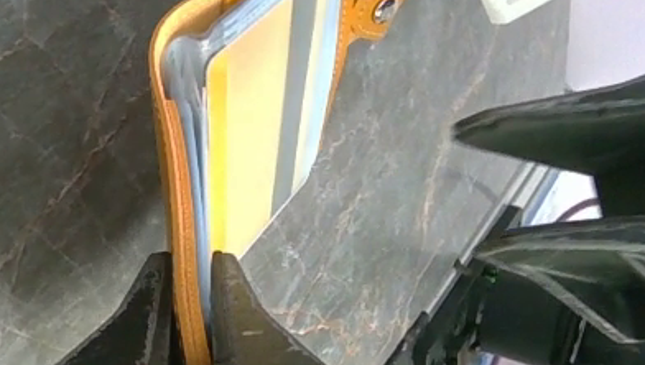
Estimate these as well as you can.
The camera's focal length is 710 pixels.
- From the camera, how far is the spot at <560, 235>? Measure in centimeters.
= 19.4
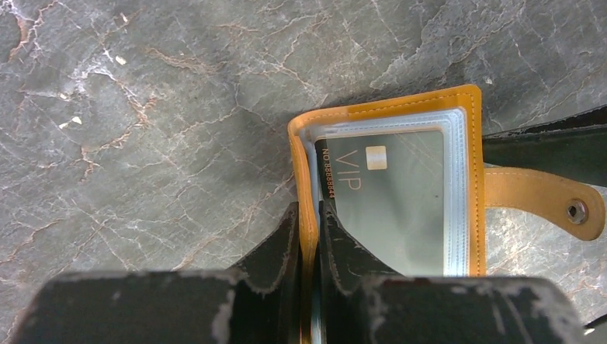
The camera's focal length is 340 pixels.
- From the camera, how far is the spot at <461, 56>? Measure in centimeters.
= 15.4
